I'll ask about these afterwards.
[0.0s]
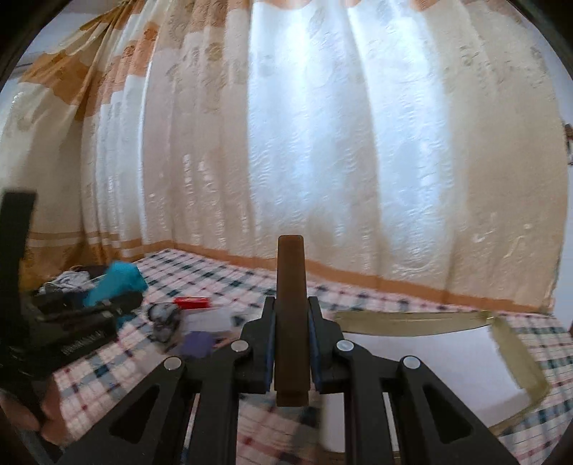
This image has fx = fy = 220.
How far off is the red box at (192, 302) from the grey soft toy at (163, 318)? approx. 0.066 m
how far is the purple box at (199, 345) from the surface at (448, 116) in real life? approx. 0.511 m
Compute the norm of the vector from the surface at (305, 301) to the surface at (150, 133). approx. 0.713 m
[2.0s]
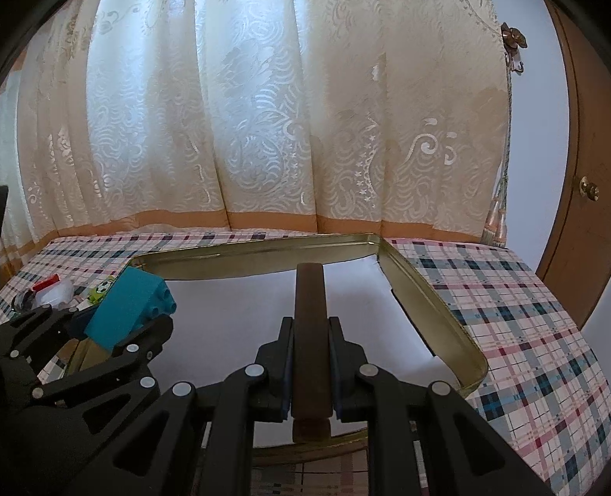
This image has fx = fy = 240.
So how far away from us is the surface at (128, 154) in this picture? approx. 0.334 m
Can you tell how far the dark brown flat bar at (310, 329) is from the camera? approx. 0.103 m
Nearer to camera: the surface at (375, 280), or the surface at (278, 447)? the surface at (278, 447)
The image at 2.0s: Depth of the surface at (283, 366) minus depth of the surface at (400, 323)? approx. -0.124 m
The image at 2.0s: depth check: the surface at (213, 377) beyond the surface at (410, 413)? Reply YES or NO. YES
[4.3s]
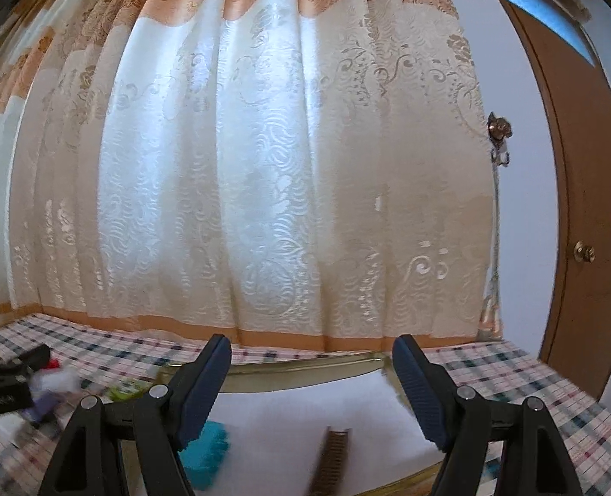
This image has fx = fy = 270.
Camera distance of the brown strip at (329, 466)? approx. 0.161 m
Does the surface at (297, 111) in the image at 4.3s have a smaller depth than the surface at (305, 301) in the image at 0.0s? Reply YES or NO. NO
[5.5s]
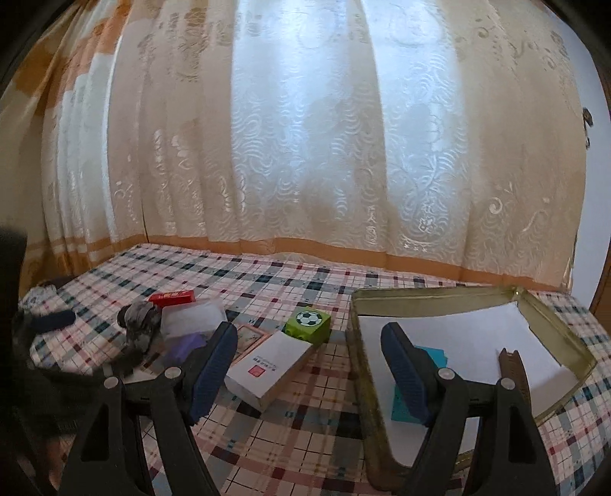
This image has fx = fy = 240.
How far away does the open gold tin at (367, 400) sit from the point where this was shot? approx. 0.141 m
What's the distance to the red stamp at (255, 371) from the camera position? approx. 0.176 m
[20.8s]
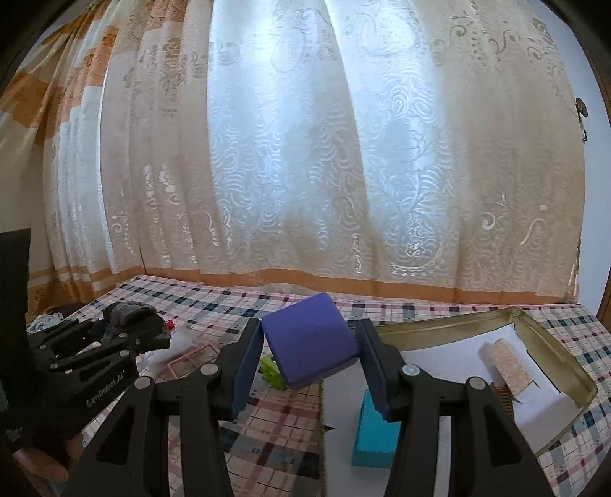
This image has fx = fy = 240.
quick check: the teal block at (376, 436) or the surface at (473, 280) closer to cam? the teal block at (376, 436)
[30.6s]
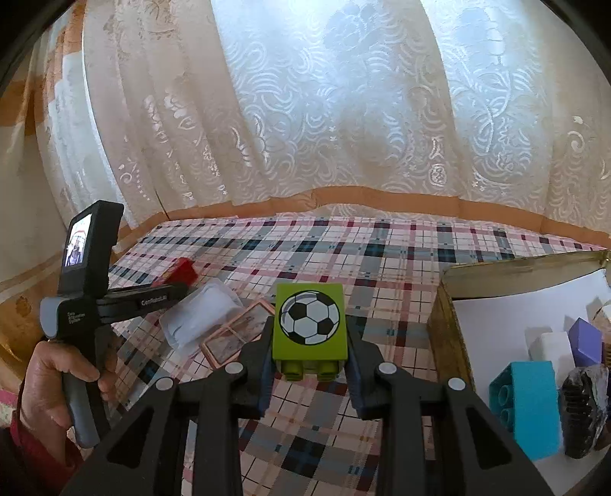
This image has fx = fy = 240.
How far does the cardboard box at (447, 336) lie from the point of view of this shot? approx. 0.121 m
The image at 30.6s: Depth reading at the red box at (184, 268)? approx. 0.267 m
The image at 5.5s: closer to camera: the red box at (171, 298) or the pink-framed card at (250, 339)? the pink-framed card
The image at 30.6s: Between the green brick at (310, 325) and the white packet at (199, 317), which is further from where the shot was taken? the white packet
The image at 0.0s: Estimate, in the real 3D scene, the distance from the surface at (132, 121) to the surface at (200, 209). approx. 0.469 m
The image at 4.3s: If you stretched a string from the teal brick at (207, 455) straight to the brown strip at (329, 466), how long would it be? approx. 0.100 m
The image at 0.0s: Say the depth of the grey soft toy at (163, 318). approx. 0.257 m
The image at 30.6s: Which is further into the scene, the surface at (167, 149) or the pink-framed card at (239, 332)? the surface at (167, 149)
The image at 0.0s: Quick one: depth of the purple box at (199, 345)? approx. 0.229 m
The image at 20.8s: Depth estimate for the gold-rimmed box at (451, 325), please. approx. 0.248 m
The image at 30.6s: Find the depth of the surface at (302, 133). approx. 0.291 m
